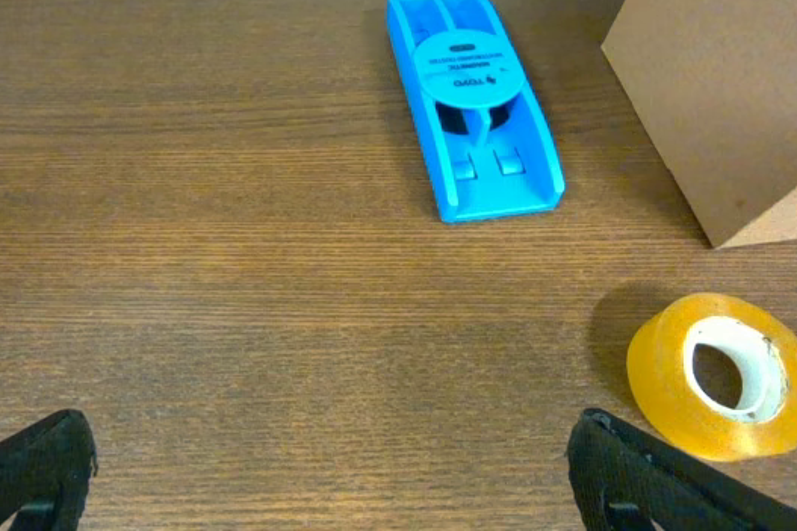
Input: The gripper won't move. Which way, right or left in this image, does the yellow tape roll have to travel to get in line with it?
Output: left
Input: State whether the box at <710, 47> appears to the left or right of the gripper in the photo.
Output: right
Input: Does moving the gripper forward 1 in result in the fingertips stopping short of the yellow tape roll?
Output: Yes
